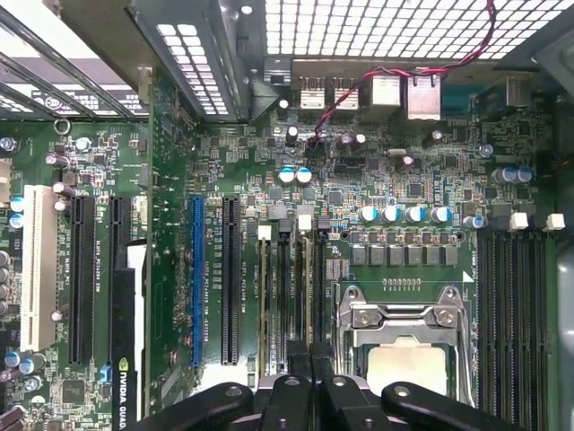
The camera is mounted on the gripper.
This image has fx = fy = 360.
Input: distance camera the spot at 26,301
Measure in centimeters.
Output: 18.0 centimeters
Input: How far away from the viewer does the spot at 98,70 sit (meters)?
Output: 0.140 meters
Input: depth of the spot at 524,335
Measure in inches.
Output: 7.9 inches
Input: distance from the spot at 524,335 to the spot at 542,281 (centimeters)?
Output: 3.2 centimeters
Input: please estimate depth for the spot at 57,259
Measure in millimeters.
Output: 194 millimeters
